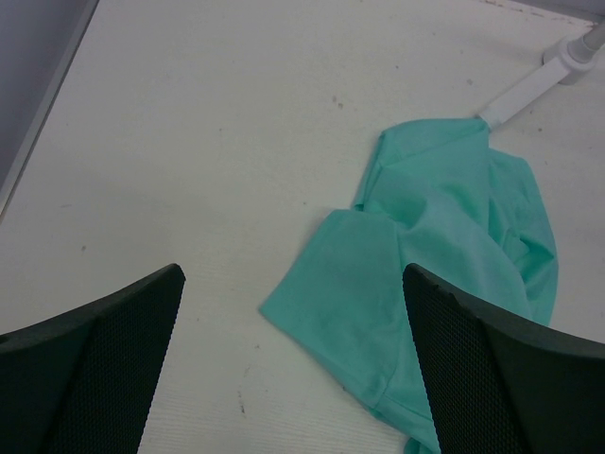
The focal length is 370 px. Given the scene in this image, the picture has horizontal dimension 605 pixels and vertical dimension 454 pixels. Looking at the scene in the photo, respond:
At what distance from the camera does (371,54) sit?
0.470 m

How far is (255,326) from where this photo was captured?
0.357 m

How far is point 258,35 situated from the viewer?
0.454m

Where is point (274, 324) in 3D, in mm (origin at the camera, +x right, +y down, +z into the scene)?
(-33, 92, 359)

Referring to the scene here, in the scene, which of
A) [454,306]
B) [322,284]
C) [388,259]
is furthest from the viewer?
[322,284]

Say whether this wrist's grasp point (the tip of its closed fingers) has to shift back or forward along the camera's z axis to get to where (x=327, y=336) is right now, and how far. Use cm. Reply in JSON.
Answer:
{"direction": "forward", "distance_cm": 20.0}

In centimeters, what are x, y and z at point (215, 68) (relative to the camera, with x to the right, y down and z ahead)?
(-11.0, -19.0, 43.2)

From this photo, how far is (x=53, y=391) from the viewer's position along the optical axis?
7.5 centimetres

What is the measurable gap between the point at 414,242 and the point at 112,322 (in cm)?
27.7

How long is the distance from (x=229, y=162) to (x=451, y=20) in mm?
373

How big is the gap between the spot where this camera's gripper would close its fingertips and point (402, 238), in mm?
205

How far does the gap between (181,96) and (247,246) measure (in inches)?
7.50

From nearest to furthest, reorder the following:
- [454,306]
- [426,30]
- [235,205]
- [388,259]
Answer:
[454,306]
[388,259]
[235,205]
[426,30]

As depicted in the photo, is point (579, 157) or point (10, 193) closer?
point (10, 193)

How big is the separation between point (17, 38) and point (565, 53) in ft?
2.138

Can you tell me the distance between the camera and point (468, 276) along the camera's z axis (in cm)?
34.5

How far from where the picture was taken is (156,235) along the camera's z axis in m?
0.369

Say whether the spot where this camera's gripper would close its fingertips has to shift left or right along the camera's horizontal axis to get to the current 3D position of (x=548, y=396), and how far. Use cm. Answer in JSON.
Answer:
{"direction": "right", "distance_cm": 4.9}

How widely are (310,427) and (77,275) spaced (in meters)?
0.262

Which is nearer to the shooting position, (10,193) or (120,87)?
(10,193)

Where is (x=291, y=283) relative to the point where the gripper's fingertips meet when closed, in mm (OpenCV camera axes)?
(-9, 29, 220)

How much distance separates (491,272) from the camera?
348 mm

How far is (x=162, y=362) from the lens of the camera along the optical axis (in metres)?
0.132

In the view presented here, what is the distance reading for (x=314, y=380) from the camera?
35.0 centimetres

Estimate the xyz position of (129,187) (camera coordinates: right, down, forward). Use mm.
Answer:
(-185, -44, 379)

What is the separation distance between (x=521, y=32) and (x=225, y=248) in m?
0.509

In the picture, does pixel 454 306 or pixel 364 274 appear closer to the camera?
pixel 454 306
